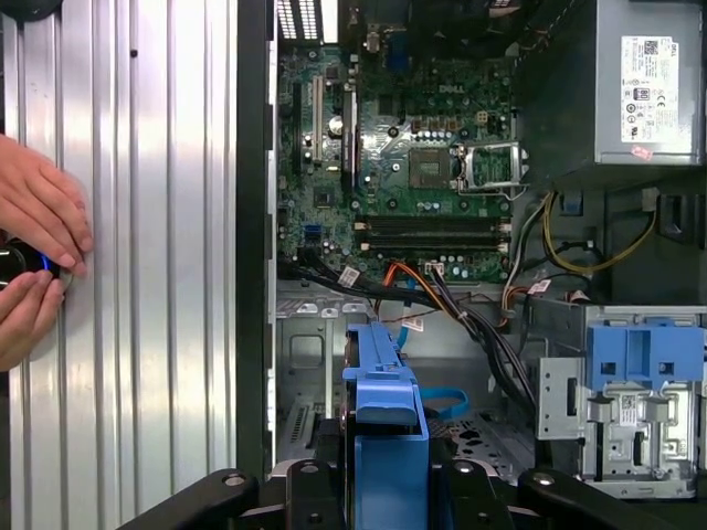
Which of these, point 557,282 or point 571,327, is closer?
point 571,327

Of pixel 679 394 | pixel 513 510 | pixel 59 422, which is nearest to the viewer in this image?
pixel 513 510

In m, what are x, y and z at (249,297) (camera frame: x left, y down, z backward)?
(0.070, 0.018, -0.300)

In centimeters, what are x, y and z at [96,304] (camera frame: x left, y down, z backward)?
(27.8, 3.6, -47.4)

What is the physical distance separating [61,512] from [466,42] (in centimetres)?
63.6

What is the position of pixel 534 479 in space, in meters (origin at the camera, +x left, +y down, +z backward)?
(-0.046, 0.053, -0.110)

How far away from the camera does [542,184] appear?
0.417 m

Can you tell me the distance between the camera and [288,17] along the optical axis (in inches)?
15.66

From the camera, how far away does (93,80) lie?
0.470 metres

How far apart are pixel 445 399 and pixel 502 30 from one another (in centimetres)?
31.1

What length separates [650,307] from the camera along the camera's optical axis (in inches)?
12.40

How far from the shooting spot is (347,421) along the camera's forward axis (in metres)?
0.136

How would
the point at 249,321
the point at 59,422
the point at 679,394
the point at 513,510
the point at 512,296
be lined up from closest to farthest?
1. the point at 513,510
2. the point at 249,321
3. the point at 679,394
4. the point at 512,296
5. the point at 59,422

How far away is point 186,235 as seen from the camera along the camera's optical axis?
47.5 cm

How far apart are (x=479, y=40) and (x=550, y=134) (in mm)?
104

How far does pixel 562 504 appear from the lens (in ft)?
0.334

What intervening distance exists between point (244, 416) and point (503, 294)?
288 mm

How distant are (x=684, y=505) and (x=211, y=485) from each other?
0.374 m

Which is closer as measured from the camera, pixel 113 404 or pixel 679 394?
pixel 679 394

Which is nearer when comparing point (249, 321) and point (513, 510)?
point (513, 510)

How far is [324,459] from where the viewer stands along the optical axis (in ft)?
0.402

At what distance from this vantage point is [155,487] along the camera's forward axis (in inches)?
18.76

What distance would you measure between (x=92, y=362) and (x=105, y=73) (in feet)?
1.036
